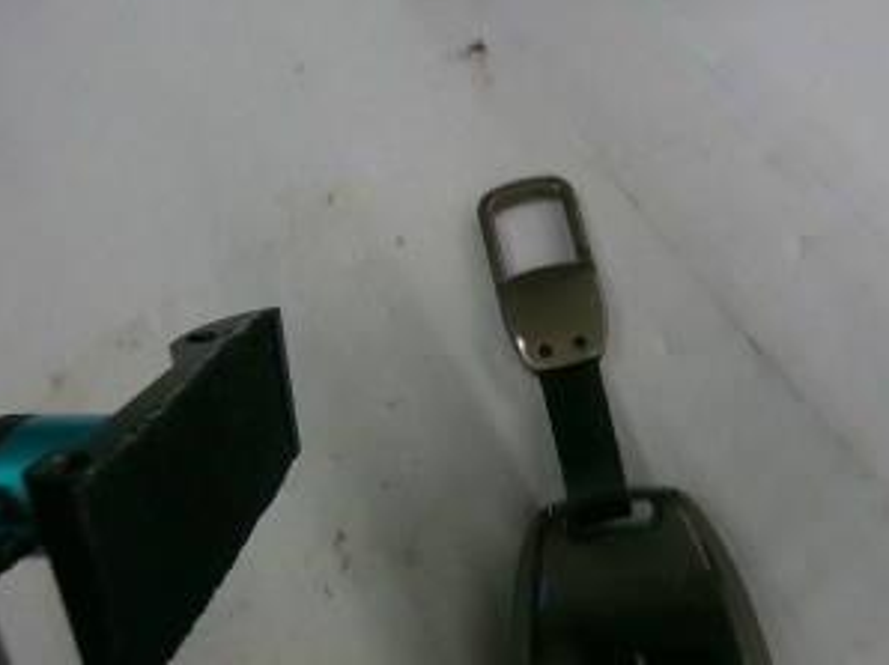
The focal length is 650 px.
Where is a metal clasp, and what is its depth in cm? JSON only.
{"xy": [550, 296], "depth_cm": 12.4}
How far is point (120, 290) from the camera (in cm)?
14.0
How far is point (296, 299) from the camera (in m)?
0.136
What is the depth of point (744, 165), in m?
0.139
